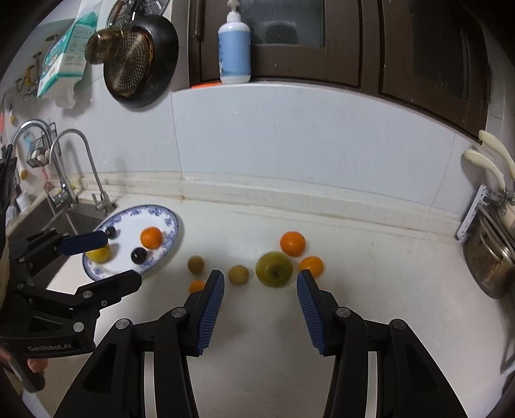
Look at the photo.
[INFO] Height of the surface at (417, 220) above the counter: 0.029 meters.
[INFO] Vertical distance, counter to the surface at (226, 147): 0.121 meters.
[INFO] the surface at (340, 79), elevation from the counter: 0.275 meters.
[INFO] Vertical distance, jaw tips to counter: 0.126 meters.
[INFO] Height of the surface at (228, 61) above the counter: 0.294 meters.
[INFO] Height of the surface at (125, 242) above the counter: 0.000 meters.
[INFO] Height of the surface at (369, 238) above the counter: 0.000 meters.
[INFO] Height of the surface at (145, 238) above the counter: 0.029 meters.
